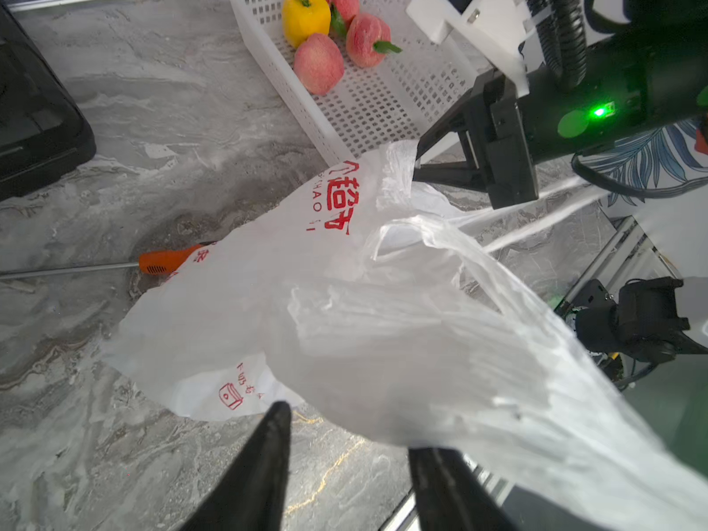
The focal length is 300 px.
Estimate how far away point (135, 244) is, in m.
0.330
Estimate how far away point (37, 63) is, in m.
0.280
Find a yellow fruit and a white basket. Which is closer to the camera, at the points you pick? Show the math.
Yellow fruit: at (301, 17), depth ≈ 41.7 cm
White basket: at (384, 104), depth ≈ 50.1 cm
Depths: 41.7 < 50.1
Answer: yellow fruit
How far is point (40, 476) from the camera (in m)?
0.260
